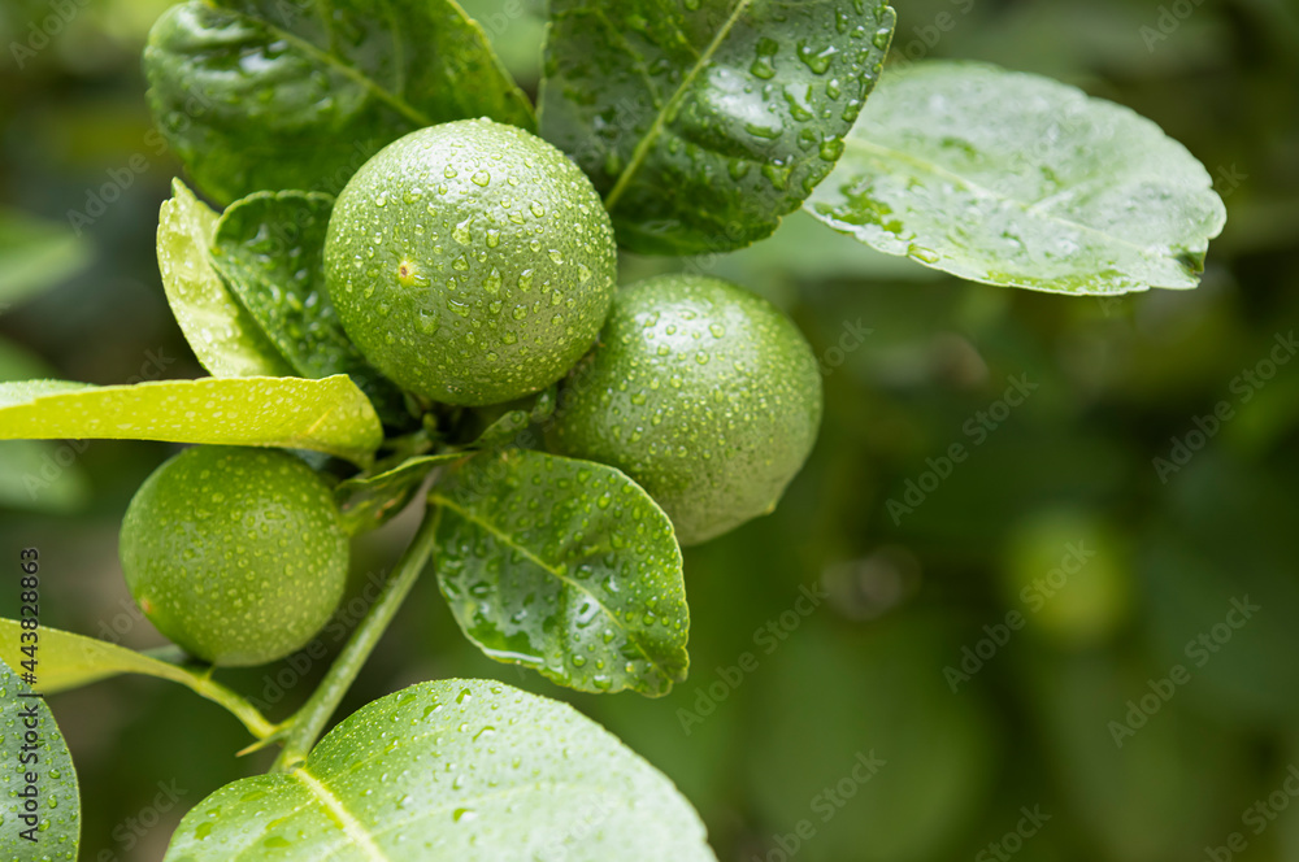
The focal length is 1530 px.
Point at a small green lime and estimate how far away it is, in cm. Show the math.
Location: (470, 262)
Edge pixels: (333, 213), (608, 309)
Span in pixels = √((608 - 333)² + (309 - 213)²) = 291 px
True span ≈ 4.2 cm
Distance from the camera = focal length × true span / span in pixels = 1530 × 4.2 / 291 = 22.1 cm
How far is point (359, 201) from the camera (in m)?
0.22
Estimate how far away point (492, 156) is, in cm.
22.3
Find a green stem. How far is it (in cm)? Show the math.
Location: (356, 649)
Edge pixels: (278, 771), (437, 514)
Span in pixels = √((437 - 278)² + (771 - 514)²) = 302 px
True span ≈ 4.7 cm
Distance from the camera = focal length × true span / span in pixels = 1530 × 4.7 / 302 = 23.8 cm
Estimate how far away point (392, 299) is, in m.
0.22
